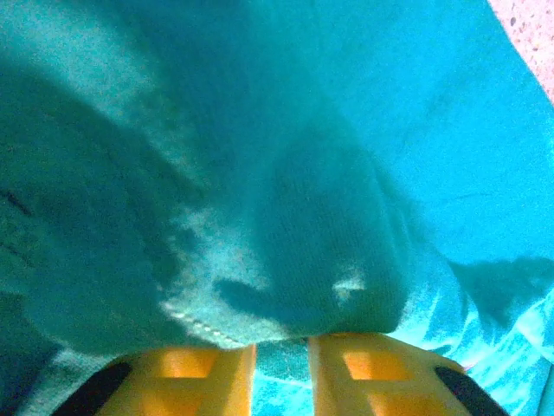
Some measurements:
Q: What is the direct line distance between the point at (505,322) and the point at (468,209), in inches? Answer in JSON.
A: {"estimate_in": 1.9}
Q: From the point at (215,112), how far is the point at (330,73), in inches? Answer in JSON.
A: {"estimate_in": 1.3}
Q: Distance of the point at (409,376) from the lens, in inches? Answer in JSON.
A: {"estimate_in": 2.4}
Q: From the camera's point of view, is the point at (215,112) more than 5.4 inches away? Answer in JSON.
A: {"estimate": false}
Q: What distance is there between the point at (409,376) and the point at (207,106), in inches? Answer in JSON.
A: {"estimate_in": 2.5}
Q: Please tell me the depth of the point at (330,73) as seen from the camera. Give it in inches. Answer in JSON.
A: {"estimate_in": 3.3}
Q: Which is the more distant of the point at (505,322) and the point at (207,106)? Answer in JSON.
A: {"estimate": "point at (505,322)"}
